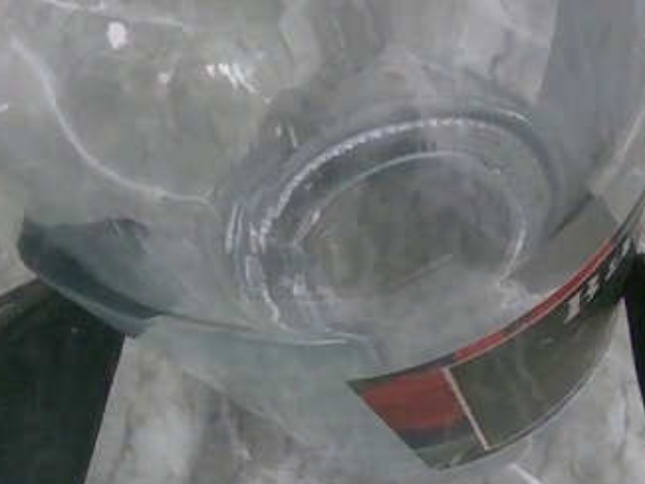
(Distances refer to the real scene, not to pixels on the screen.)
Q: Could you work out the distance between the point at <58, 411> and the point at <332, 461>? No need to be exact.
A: 5 inches
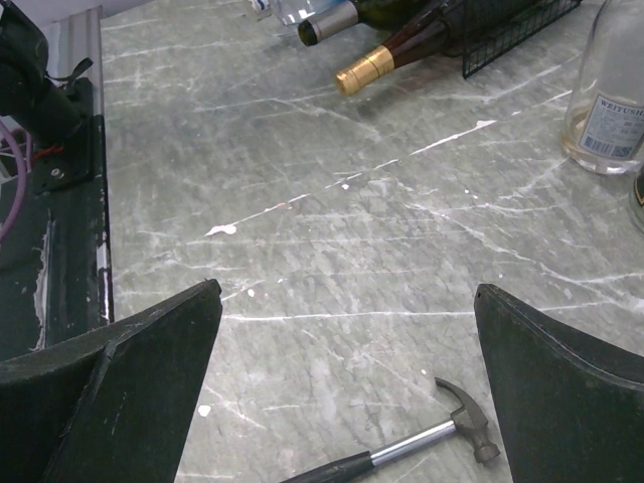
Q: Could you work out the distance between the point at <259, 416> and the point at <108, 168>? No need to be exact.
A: 14 inches
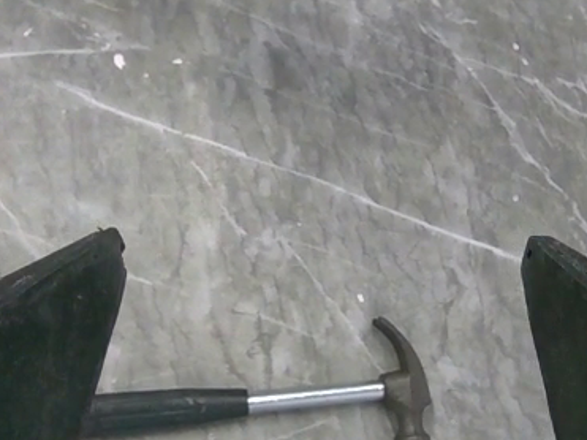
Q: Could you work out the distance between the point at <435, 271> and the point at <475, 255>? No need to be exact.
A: 1 inch
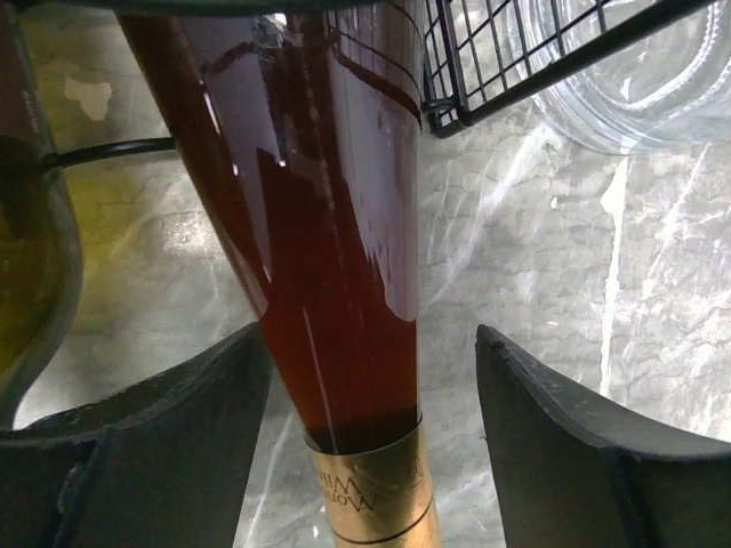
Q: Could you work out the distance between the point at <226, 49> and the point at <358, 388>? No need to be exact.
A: 3 inches
